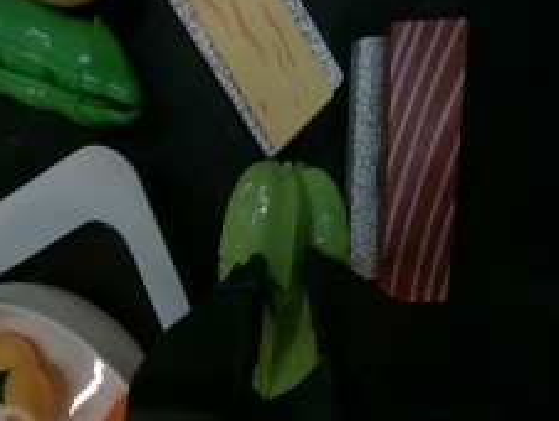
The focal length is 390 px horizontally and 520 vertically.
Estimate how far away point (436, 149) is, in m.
0.14
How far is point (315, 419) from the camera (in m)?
0.19
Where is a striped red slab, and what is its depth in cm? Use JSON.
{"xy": [424, 58], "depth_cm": 13.3}
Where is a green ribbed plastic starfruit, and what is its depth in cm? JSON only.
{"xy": [275, 211], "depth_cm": 13.6}
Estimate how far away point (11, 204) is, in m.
0.15
